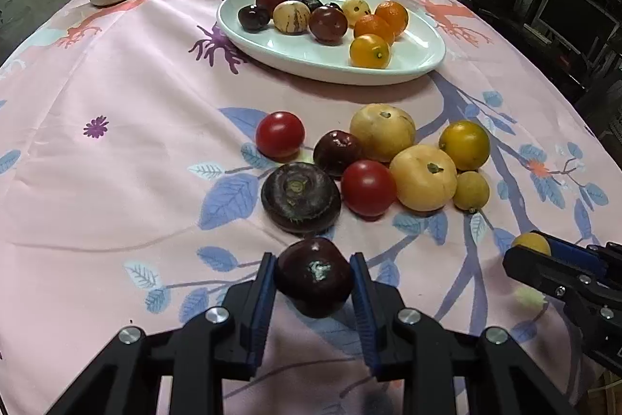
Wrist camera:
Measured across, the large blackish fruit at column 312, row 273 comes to 0.03 m.
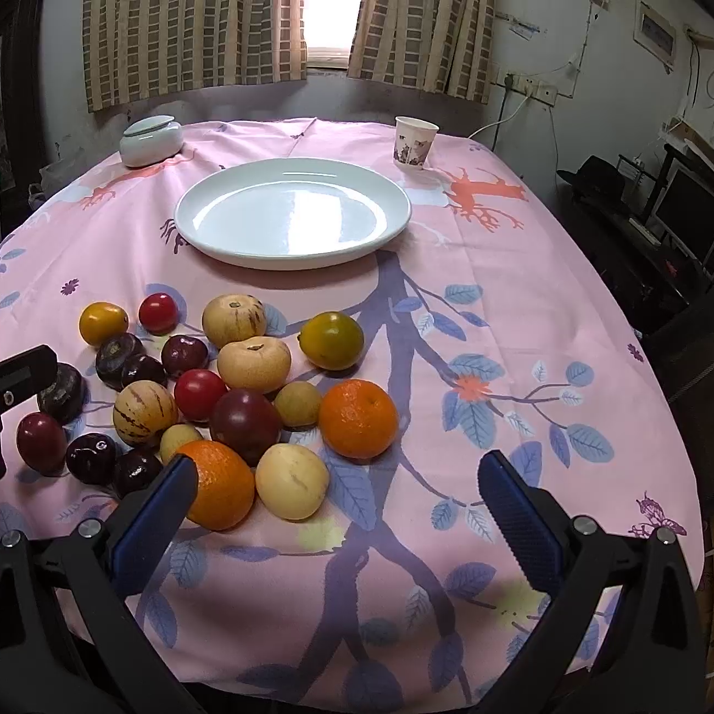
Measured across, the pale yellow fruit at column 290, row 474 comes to 0.04 m.
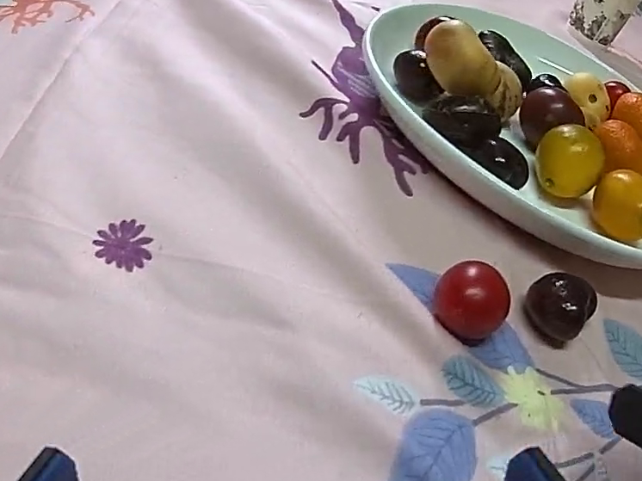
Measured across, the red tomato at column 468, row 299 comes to 0.03 m.
